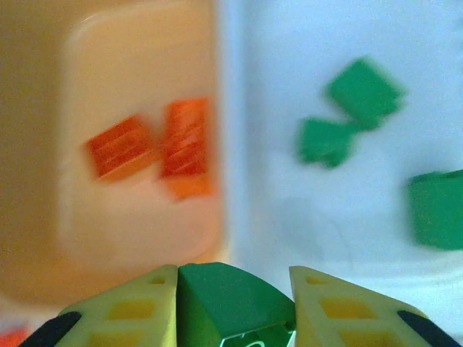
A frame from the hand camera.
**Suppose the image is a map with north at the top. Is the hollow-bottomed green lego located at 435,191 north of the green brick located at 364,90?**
No

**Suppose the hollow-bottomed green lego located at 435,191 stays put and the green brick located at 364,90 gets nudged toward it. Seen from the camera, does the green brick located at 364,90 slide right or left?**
Right

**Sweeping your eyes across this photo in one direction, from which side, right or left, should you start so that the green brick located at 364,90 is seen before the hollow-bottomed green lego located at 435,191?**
Left

